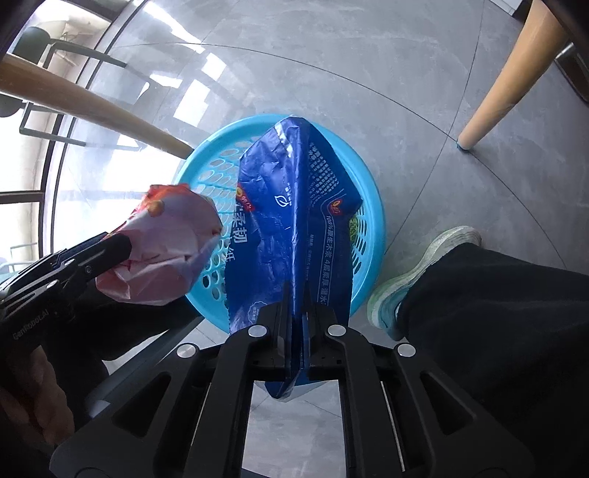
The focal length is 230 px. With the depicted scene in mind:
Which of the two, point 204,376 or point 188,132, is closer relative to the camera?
point 204,376

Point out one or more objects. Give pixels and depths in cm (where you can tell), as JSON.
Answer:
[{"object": "round blue plastic basket", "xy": [206, 147], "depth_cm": 25.0}, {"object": "blue tissue-pack bag", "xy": [295, 221]}, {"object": "dark chair", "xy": [55, 48]}]

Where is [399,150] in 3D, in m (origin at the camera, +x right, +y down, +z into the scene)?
(0.226, -0.174, 0.422)

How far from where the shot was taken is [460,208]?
39.7 centimetres

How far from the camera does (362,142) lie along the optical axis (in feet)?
1.45

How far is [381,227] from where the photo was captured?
0.21 metres

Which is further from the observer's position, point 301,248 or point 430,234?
point 430,234

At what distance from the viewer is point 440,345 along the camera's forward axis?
18.9 centimetres

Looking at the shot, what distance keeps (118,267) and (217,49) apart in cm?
71.7

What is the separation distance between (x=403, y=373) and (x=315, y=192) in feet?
0.31

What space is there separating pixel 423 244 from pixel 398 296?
0.13 metres

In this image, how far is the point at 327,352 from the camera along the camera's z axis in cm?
7.2

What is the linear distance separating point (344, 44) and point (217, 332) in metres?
0.85

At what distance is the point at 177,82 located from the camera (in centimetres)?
54.6

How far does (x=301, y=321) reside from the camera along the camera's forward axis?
3.73 inches

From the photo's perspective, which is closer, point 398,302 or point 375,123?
point 398,302

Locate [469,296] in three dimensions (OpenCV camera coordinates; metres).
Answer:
(0.204, 0.075, 0.197)

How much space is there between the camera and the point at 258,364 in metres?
0.07
